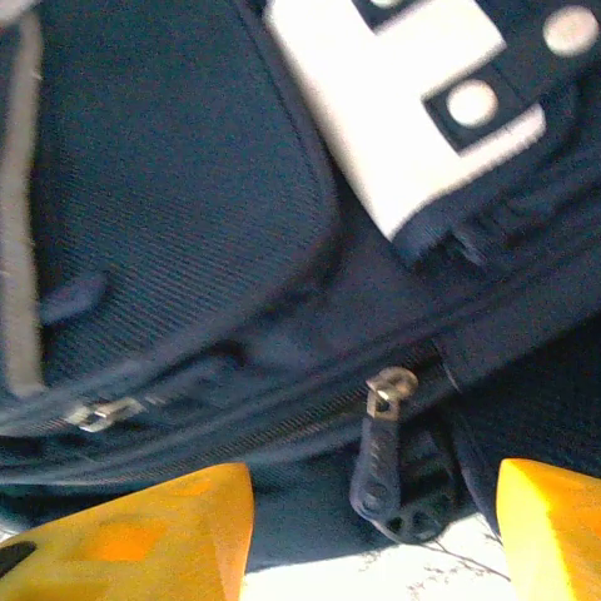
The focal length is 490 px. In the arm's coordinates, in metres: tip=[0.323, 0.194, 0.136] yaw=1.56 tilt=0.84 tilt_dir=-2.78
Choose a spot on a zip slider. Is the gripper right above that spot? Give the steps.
Zip slider: pixel (374, 493)
Where the gripper would land: (444, 478)
Offset right in the picture ≈ -0.018 m
Offset up in the picture ≈ -0.004 m
Picture right, in the arm's axes = (cos(yaw), sin(yaw)) = (cos(1.56), sin(1.56)) = (0.011, 1.000)
Picture up, in the arm's axes = (-sin(yaw), cos(yaw)) = (-1.000, 0.011)
Move = offset right × picture right + offset up × picture up = -0.018 × (0.011, 1.000) + (-0.004) × (-1.000, 0.011) = (0.004, -0.018) m
Goal = tip + move = (0.323, 0.194) + (0.004, -0.018) = (0.327, 0.176) m
Length of the move = √(0.004² + (-0.018)²) = 0.018 m
Lined up (within 0.02 m)? 0.018 < 0.02, so yes
